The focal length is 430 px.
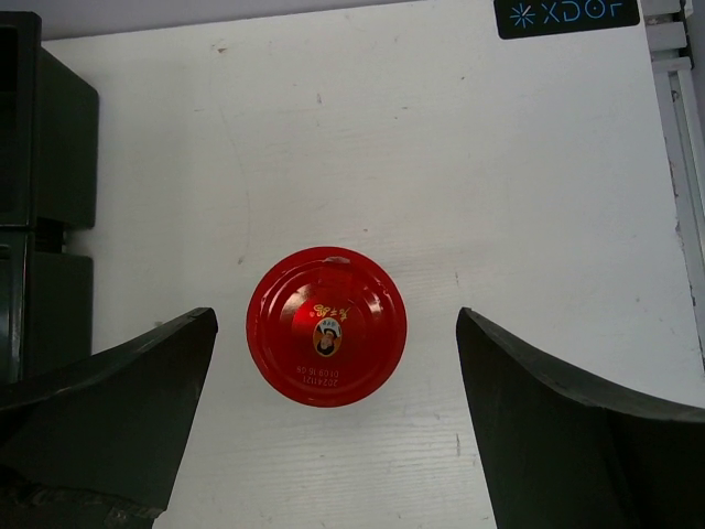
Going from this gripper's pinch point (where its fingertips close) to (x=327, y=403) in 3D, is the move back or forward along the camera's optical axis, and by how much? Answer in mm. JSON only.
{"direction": "forward", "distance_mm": 26}

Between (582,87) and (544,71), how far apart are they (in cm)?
3.1

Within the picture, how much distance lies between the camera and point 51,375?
0.291 feet

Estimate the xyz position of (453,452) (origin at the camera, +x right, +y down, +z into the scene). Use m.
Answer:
(0.072, 0.129, 0.306)

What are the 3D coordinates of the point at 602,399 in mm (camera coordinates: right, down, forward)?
(44, 22, 75)

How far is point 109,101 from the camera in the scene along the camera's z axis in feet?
1.03

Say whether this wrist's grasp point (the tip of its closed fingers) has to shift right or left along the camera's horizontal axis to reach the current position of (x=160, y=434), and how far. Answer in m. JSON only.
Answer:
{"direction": "left", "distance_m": 0.043}

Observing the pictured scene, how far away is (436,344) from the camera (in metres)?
0.31

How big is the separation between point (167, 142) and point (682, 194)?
1.291ft

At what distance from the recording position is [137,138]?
31.3 cm

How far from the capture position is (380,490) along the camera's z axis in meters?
0.30

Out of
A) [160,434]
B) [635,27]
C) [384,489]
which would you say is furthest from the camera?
[635,27]

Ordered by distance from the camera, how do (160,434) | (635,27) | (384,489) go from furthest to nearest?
(635,27)
(384,489)
(160,434)

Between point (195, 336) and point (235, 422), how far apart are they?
0.19 m

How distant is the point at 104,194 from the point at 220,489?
8.94 inches

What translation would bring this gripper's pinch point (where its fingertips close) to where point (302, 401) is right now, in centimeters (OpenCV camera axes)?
(-1.4, 3.6, 2.5)

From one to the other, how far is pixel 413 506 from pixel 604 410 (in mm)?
278

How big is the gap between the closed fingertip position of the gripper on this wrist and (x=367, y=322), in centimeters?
2.8

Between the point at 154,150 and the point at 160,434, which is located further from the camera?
the point at 154,150

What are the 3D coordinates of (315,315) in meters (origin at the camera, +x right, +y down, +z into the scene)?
(-0.015, 0.018, 0.174)

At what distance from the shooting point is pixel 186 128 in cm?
31.4

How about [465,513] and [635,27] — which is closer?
[465,513]

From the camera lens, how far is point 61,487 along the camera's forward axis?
0.07 meters

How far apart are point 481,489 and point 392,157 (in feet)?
0.81

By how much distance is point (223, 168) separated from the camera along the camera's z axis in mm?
313

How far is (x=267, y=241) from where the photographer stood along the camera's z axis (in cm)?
31.1

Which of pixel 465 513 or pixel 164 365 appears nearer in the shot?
pixel 164 365
